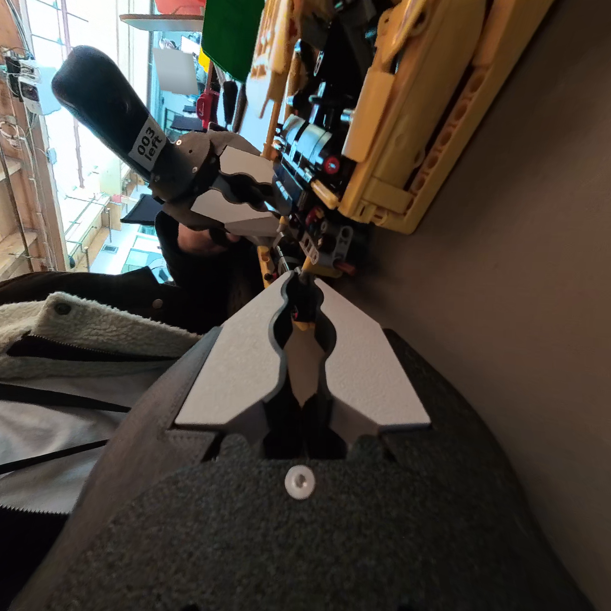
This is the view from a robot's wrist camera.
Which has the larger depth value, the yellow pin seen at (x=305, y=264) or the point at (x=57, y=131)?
The point at (x=57, y=131), by depth.
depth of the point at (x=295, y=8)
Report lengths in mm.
Depth: 95 mm.
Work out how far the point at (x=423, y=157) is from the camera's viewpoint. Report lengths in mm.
Roughly 97 mm from the viewpoint.
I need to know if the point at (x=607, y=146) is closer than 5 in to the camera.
yes
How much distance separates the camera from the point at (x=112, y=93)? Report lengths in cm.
17.8 cm, roughly.
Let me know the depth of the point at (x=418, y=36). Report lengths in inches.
2.9 in or so.
